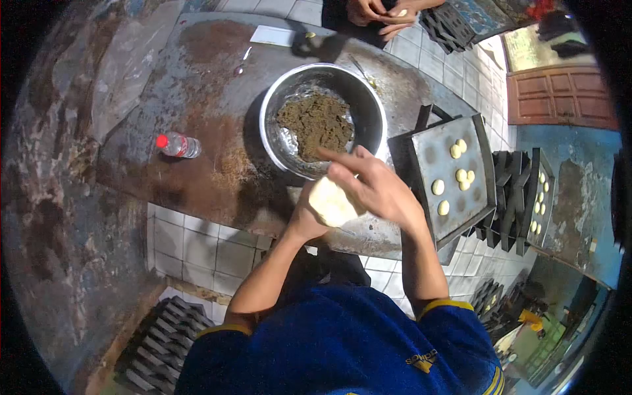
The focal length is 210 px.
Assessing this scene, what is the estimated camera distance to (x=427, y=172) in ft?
2.174

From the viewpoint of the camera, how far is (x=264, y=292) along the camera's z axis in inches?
13.58

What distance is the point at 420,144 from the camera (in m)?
0.645

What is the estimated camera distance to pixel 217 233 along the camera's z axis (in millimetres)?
1368

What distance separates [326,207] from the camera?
29.9 centimetres

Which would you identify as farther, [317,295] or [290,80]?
[290,80]

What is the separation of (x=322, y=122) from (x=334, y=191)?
0.369 meters

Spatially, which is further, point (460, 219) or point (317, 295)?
point (460, 219)

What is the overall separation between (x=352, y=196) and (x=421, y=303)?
258 mm

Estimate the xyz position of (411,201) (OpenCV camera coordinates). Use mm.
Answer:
(142, 2, 279)

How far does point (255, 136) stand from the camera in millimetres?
616

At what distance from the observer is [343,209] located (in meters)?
0.303

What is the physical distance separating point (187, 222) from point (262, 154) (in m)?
1.080

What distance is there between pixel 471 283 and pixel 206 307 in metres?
3.184

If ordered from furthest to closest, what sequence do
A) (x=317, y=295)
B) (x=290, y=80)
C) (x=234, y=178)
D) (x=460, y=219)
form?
(x=460, y=219) → (x=234, y=178) → (x=290, y=80) → (x=317, y=295)

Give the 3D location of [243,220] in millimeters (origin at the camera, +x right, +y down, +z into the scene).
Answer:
(-239, 67, 652)

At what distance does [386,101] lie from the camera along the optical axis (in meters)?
0.660

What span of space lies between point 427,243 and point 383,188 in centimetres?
12.1

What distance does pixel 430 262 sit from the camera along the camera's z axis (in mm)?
293

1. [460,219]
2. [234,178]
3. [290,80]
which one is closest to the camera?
[290,80]

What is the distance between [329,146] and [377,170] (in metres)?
0.360

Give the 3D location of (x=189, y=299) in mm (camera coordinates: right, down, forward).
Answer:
(-1141, 898, 1443)
